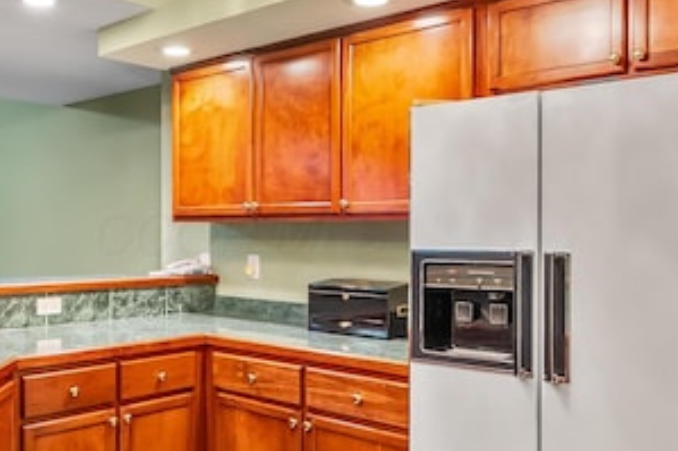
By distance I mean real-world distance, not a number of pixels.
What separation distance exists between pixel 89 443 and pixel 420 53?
1.86 meters

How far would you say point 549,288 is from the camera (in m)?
1.99

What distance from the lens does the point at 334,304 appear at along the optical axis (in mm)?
3008

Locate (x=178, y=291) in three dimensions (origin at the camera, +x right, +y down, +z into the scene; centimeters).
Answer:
(-83, 34, 368)

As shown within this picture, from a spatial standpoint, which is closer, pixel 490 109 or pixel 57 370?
pixel 490 109

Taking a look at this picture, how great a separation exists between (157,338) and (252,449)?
57 cm

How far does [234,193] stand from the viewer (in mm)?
3297

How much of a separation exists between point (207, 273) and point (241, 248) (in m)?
0.24

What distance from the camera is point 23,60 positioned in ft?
12.1

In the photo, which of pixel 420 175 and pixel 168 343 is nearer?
pixel 420 175

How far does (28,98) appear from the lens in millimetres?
4710

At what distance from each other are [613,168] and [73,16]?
2.23m

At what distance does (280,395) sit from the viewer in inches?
108

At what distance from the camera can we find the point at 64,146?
5.02 metres

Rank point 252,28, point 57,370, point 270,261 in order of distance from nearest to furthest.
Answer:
point 57,370 < point 252,28 < point 270,261

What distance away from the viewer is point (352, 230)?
3.29 m

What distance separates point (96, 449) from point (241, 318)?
1.14 metres

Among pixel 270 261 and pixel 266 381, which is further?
pixel 270 261

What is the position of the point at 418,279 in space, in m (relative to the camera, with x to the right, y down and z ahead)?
(0.22, 0.16, 2.21)

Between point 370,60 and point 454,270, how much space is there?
3.52 ft

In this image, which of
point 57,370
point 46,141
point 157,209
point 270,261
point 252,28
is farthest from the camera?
point 46,141

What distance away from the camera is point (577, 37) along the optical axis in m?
2.41

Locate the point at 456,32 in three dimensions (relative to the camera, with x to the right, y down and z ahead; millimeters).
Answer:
(397, -671, 2656)
